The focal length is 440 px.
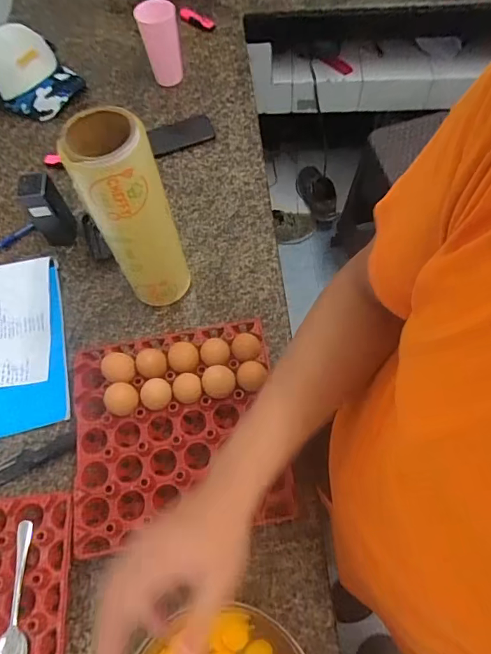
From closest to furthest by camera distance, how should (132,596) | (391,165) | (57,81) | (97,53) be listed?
(132,596)
(57,81)
(97,53)
(391,165)

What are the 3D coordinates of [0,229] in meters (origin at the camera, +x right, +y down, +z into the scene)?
(-0.473, -0.188, 0.855)

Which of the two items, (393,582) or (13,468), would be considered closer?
(393,582)

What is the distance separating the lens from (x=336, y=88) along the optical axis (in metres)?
1.35

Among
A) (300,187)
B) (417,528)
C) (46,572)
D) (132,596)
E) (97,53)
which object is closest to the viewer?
(417,528)

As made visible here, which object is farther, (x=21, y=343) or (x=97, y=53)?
(x=97, y=53)

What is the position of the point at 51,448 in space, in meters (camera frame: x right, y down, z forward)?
(-0.283, 0.177, 0.644)

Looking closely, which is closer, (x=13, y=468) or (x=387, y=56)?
(x=13, y=468)

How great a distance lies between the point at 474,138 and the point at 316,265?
1.56 m

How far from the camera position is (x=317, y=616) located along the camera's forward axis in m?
0.55

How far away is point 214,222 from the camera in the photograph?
2.730ft

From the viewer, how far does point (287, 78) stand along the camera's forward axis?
1.32 metres

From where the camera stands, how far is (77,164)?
1.569ft

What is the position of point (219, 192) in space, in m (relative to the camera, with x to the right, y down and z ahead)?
(-0.052, -0.262, 0.862)

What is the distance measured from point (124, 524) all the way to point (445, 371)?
471 millimetres

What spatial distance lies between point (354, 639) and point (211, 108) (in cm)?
141.7

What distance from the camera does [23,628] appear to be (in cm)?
51.2

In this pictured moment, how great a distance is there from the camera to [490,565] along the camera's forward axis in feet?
0.82

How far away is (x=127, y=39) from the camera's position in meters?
1.07

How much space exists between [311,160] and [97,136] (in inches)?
59.45

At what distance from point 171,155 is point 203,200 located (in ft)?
0.45

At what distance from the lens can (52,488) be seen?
638mm

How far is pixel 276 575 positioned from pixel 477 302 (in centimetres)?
48.4
